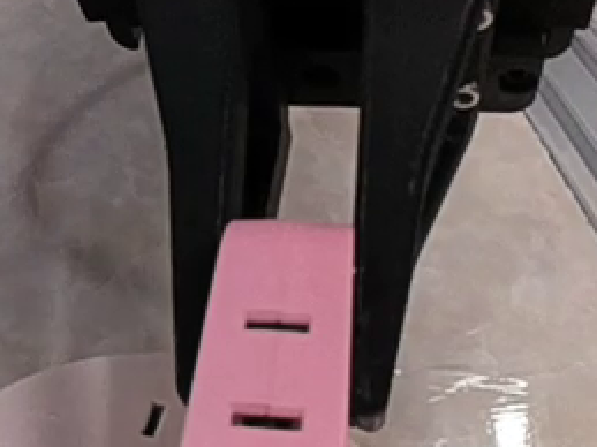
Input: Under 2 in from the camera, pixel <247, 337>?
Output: nope
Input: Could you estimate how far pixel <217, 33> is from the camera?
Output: Roughly 4.3 in.
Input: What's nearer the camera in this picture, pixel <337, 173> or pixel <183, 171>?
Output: Pixel <183, 171>, it seems.
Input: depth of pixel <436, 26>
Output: Somewhere near 4.2 in.
